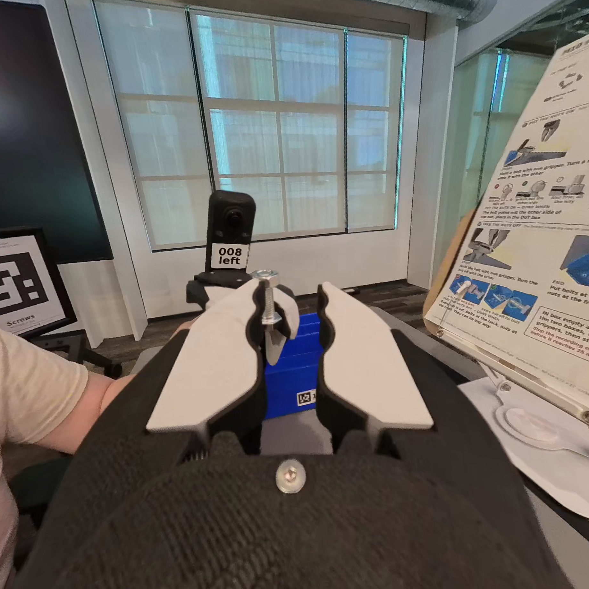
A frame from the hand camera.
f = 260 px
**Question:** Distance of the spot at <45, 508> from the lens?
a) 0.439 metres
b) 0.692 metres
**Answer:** a) 0.439 metres

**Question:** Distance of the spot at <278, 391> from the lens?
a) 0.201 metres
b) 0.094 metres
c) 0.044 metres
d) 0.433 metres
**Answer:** d) 0.433 metres

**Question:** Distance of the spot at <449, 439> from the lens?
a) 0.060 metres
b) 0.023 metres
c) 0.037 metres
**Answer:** a) 0.060 metres

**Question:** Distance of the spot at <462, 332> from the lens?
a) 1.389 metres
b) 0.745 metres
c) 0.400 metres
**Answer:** c) 0.400 metres

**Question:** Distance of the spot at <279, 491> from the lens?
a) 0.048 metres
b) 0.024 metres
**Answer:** a) 0.048 metres

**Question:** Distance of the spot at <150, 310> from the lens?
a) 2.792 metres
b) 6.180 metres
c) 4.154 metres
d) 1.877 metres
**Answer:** a) 2.792 metres

